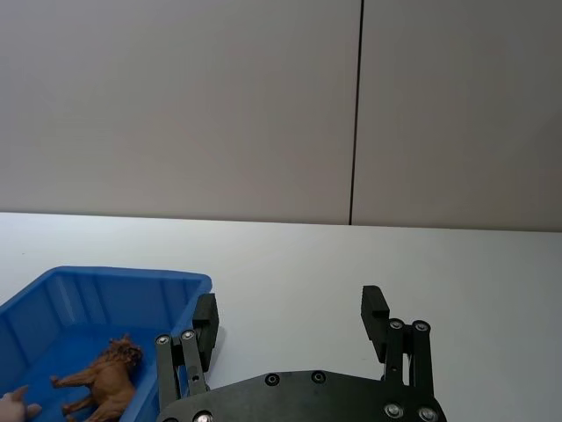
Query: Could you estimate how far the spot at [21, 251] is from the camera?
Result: Approximately 53.3 cm.
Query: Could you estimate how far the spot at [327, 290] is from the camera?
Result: Approximately 42.6 cm.
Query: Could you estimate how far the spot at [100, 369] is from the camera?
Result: Approximately 28.8 cm.
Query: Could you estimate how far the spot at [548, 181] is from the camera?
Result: Approximately 50.1 cm.
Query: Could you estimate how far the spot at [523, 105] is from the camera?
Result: Approximately 46.7 cm.
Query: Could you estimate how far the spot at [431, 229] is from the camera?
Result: Approximately 55.5 cm.
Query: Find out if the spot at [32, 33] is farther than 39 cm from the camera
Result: Yes.
